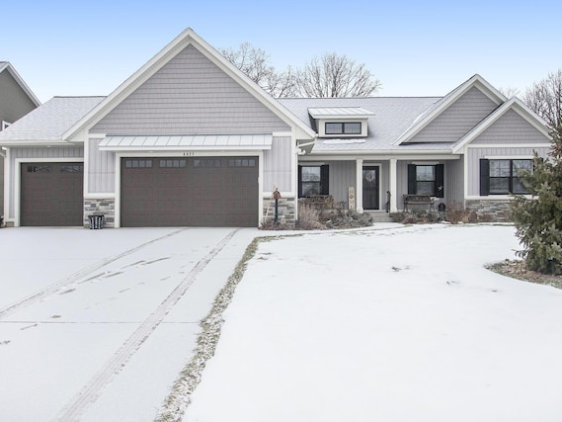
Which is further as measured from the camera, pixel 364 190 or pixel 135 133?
pixel 364 190

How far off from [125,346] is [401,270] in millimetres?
4397

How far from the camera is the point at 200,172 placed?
13980 mm

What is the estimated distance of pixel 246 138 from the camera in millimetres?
13621

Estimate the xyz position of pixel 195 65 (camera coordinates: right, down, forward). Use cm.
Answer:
(-274, -464, 1387)

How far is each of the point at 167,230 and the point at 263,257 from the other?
587 centimetres

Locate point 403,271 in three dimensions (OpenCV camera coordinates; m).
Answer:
(1.89, 0.93, 6.67)

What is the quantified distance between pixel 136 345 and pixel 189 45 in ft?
39.5

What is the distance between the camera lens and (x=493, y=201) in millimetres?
16185

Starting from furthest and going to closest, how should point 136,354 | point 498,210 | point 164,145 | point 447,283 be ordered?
point 498,210
point 164,145
point 447,283
point 136,354

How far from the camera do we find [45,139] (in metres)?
14.7

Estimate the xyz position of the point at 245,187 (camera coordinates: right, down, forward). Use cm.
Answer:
(-115, -77, 1400)

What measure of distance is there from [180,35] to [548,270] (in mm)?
11882

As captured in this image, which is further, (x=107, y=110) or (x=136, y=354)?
(x=107, y=110)

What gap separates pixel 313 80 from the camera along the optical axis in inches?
1394

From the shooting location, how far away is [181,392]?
2892 millimetres

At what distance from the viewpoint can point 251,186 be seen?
1399 centimetres

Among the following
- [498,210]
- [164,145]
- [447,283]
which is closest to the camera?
[447,283]

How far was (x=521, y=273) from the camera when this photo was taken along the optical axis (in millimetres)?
6611

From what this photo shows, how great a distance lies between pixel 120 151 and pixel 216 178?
3.12 metres

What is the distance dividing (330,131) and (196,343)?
619 inches

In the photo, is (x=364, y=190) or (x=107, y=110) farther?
(x=364, y=190)

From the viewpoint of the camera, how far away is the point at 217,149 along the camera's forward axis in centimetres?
1329
